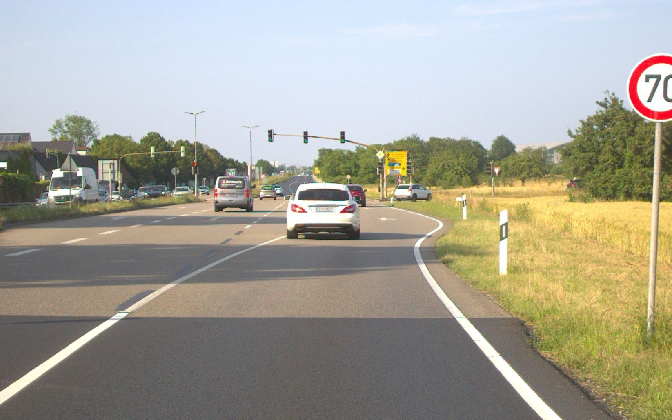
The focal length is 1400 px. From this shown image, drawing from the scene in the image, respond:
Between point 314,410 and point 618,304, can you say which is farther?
point 618,304

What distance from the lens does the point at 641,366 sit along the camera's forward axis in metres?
11.0

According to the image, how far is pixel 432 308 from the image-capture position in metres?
16.6

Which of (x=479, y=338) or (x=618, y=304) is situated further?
(x=618, y=304)

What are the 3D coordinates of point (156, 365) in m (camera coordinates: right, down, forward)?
(-1.46, 1.26, 11.44)

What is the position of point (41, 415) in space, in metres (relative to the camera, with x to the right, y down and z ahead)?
(-1.89, 1.31, 9.01)

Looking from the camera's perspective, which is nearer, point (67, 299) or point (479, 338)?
point (479, 338)

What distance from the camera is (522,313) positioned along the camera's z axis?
619 inches

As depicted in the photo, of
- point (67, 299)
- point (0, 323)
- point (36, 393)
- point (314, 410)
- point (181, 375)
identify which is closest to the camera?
point (314, 410)

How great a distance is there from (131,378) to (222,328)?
3.54 metres

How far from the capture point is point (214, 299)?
17647 millimetres

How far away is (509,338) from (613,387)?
119 inches

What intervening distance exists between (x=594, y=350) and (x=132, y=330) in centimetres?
465

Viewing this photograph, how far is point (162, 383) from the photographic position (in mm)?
10532

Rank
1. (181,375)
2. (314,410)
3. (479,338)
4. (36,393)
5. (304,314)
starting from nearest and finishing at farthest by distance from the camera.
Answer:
(314,410), (36,393), (181,375), (479,338), (304,314)

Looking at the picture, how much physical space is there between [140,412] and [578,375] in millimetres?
3938

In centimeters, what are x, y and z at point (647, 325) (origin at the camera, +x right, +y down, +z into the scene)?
(314, 115, 1410)

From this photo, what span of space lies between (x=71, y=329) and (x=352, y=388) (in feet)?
16.0

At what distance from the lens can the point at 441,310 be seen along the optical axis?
53.6 ft

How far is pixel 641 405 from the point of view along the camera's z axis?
984 centimetres

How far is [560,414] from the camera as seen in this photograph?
927 cm

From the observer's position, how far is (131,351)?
40.4 ft

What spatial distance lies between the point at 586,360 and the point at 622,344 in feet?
2.65
